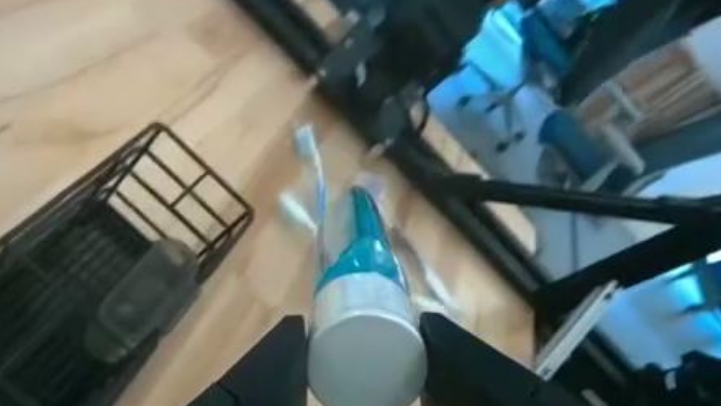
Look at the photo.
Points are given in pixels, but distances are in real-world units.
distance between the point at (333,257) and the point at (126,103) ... 34cm.
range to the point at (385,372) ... 9cm.
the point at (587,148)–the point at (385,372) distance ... 273cm.
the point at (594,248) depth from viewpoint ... 386cm.
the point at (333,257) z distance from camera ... 13cm.
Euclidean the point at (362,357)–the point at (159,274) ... 18cm.
